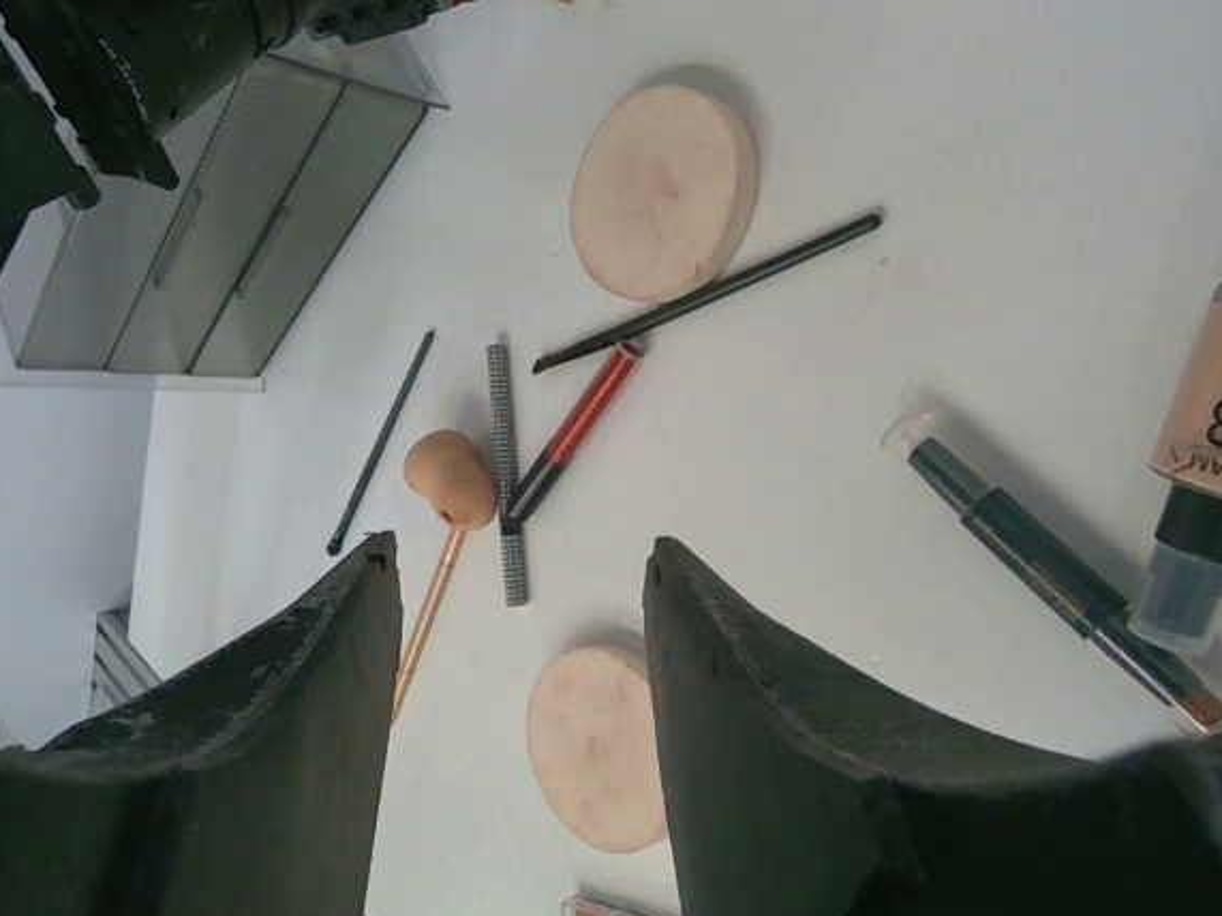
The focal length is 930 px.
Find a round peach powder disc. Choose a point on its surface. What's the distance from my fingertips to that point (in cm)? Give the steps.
Where the fingertips would meet: pixel (522, 550), depth ≈ 14.9 cm
Round peach powder disc: pixel (589, 728), depth ≈ 40.8 cm
Forward = object depth - fingertip depth = 40.8 - 14.9 = 25.9 cm
Right of the fingertips ≈ 2.7 cm
Down from the fingertips ≈ 10.8 cm
Straight-line distance = sqrt(forward^2 + right^2 + down^2) = sqrt(25.9^2 + 2.7^2 + 10.8^2) = 28.2 cm
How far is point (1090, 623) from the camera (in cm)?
26.4
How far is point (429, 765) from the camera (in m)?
0.510
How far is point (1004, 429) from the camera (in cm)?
29.4
